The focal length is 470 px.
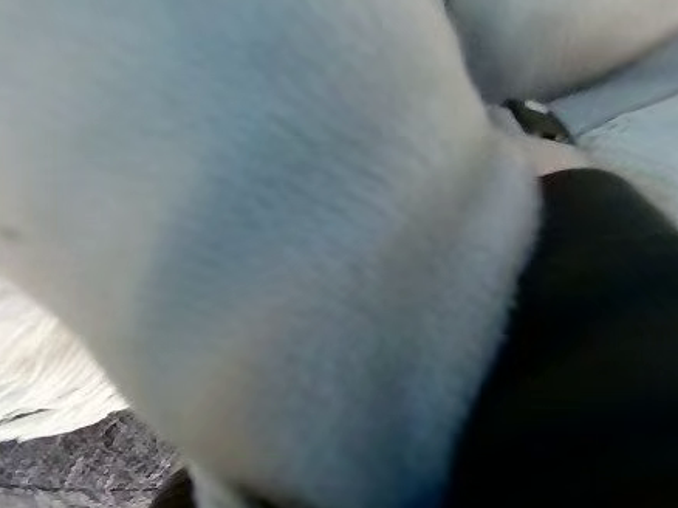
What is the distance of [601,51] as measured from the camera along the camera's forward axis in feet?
0.247

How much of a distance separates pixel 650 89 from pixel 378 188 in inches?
2.28

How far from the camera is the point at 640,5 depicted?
7.2 cm

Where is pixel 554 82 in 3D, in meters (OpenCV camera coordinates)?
(0.038, -0.030, 0.079)

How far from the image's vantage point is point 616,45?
74 mm

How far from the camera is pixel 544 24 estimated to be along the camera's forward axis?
7.4cm

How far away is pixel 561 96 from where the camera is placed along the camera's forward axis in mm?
80

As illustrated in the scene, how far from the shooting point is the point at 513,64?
7.8 centimetres

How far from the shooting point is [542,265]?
1.93 inches

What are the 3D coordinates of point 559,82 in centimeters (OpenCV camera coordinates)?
(3.9, -3.0, 7.9)

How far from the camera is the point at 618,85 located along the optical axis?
77 mm

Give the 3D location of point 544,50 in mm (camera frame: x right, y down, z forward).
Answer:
(35, -35, 76)

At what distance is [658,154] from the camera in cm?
6.8
